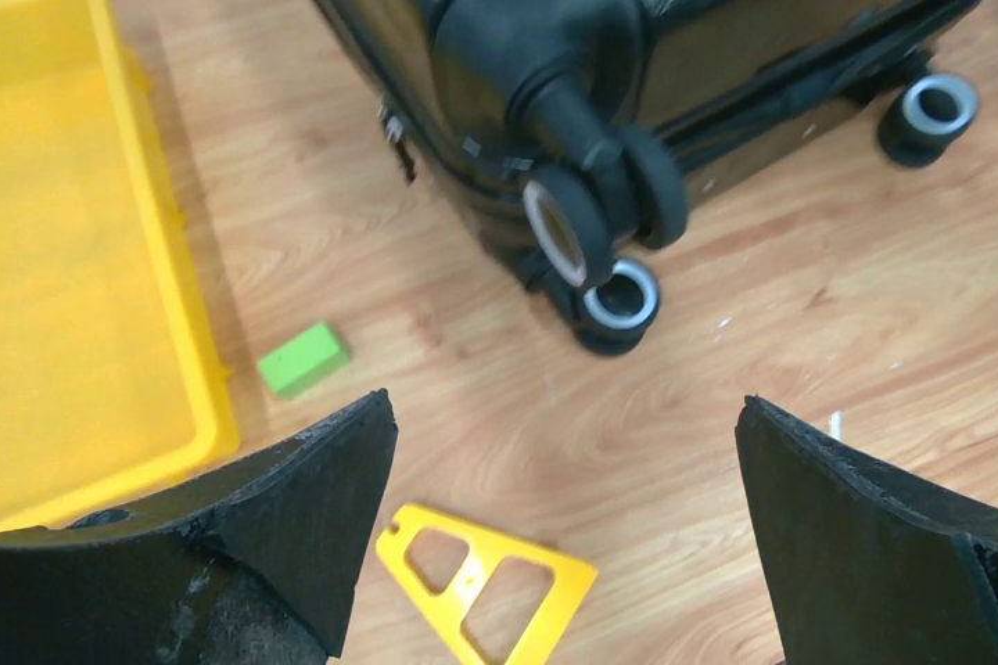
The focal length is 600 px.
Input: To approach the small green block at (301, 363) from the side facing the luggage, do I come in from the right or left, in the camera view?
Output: right
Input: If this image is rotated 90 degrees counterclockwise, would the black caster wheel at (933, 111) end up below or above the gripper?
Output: above
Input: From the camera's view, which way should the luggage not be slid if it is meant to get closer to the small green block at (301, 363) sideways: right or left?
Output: right
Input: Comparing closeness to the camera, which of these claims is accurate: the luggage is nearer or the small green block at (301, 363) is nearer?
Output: the luggage is nearer
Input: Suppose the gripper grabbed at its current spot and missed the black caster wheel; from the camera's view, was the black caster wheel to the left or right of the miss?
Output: right
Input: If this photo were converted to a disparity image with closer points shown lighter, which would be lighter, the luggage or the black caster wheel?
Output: the luggage
